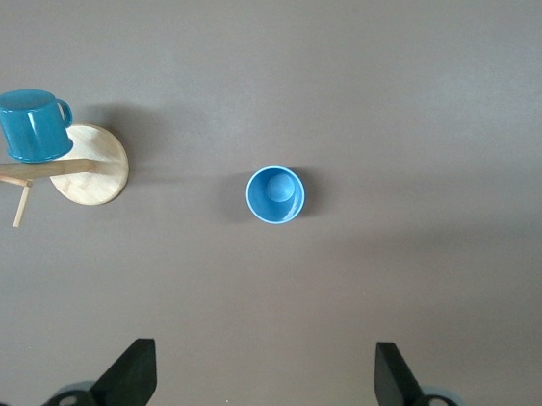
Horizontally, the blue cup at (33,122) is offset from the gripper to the left.
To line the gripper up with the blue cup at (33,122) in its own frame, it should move 0.296 m to the left and 0.156 m up.
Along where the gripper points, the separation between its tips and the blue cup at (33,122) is 0.290 m.
